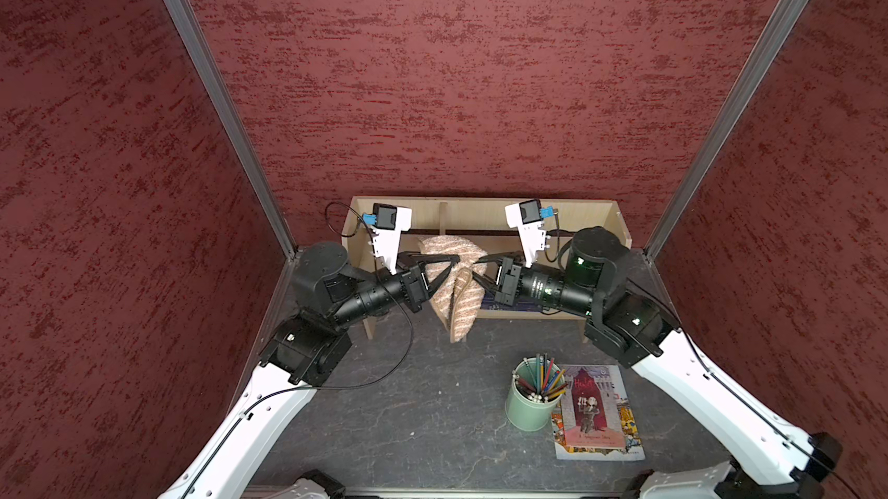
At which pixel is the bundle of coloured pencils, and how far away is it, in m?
(542, 385), 0.825 m
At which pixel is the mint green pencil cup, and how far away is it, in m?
(536, 385), 0.829 m
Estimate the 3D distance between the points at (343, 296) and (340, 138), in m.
0.65
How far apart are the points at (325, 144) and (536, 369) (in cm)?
77.1
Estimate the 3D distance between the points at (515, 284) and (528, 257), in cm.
4.4
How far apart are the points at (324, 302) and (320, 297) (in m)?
0.01
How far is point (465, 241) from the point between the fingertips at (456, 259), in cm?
3.0
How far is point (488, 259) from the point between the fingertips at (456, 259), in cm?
5.0
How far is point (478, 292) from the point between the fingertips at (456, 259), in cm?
5.9
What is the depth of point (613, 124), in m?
0.94
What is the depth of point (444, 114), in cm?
91.9
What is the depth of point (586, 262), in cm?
44.5
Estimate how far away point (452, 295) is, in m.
0.56
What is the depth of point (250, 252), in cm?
104.7
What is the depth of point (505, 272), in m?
0.54
